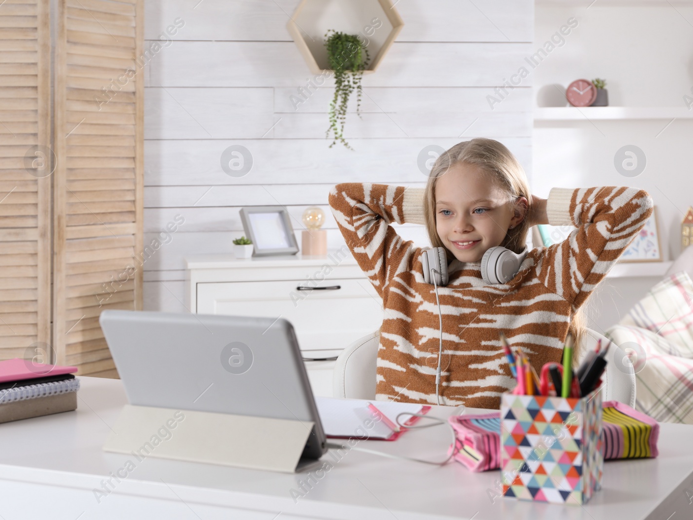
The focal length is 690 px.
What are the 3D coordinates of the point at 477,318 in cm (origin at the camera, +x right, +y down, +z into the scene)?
(26, 12, 139)

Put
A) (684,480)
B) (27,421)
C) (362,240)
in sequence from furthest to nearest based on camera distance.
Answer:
(362,240)
(27,421)
(684,480)

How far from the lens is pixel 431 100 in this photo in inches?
127

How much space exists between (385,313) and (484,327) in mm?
215

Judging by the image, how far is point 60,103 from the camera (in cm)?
265

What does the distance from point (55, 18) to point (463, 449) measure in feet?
8.33

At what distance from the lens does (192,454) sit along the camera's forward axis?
85 centimetres

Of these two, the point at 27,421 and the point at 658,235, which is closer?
the point at 27,421

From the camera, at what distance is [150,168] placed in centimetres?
304

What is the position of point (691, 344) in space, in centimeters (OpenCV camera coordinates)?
(136, 33, 275)

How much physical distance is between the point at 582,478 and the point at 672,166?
3252mm

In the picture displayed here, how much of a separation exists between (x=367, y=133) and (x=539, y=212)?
5.87 feet

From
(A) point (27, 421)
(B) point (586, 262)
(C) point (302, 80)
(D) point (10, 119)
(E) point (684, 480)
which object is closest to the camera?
(E) point (684, 480)

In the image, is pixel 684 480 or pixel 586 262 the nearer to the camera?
pixel 684 480

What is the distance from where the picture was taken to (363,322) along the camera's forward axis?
2.82m

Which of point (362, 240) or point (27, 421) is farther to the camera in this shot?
point (362, 240)

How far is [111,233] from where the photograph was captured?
2.84 meters

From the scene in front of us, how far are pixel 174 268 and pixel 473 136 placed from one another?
152cm

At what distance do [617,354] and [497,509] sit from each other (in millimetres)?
741

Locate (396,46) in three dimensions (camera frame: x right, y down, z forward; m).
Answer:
(0.23, -0.98, 3.17)

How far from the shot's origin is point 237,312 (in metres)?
2.75

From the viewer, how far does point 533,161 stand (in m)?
3.48

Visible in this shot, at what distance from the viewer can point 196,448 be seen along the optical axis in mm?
853
